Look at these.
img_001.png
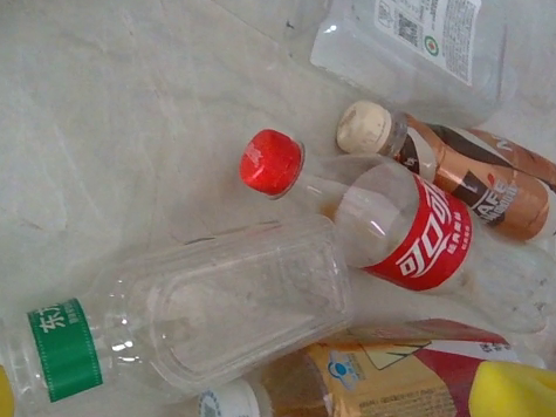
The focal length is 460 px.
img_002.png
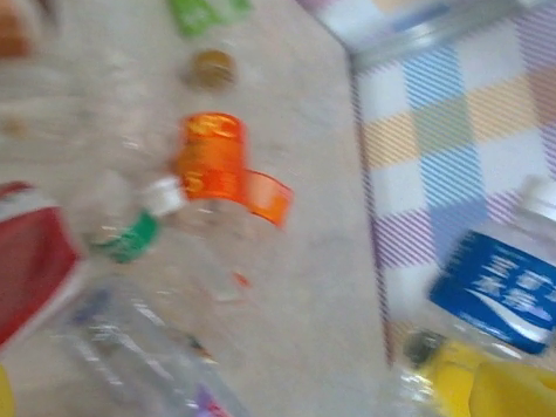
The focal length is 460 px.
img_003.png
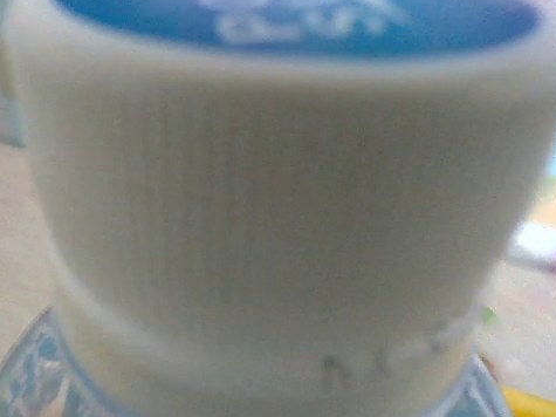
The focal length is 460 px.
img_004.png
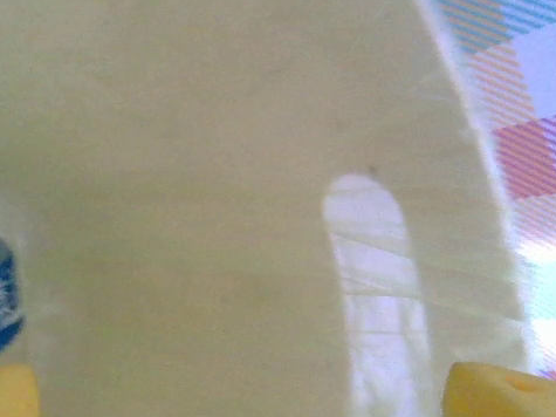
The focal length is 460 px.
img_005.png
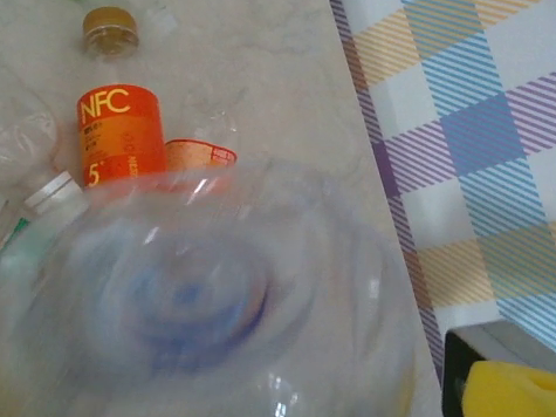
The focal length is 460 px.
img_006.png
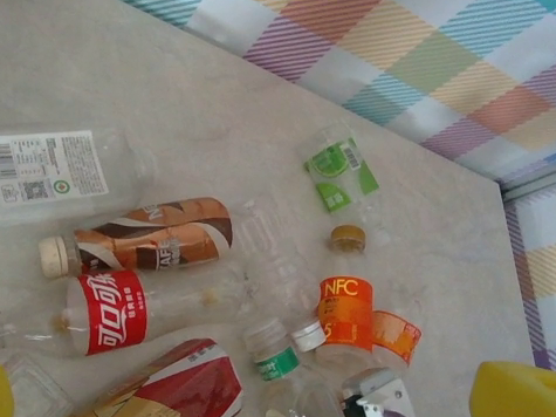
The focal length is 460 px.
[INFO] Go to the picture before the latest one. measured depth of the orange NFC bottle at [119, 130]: 292mm
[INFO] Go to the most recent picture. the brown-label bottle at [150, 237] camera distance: 383mm
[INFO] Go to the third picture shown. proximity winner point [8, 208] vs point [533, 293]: point [8, 208]
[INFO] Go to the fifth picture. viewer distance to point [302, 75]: 579mm
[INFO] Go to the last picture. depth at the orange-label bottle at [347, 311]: 481mm
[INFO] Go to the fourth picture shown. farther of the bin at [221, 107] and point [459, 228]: the bin at [221, 107]
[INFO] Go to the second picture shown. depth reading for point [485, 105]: 753mm
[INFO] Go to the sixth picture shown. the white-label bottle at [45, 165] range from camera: 352mm
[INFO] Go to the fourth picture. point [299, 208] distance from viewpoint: 149mm
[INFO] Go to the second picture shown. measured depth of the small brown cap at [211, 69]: 399mm
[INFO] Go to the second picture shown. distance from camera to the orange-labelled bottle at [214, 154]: 350mm
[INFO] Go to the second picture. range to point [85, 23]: 331mm
